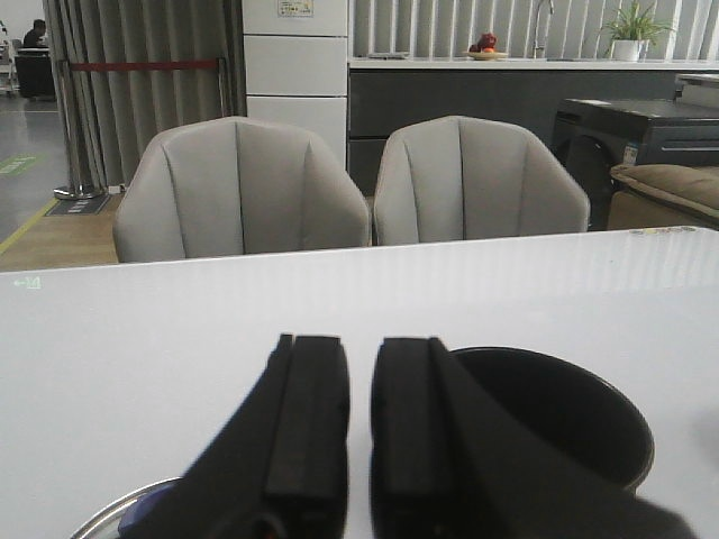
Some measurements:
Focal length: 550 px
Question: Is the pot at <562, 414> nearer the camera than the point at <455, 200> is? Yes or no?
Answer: Yes

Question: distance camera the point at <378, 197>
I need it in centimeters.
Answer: 113.2

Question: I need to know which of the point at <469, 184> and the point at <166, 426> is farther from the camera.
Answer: point at <469, 184>

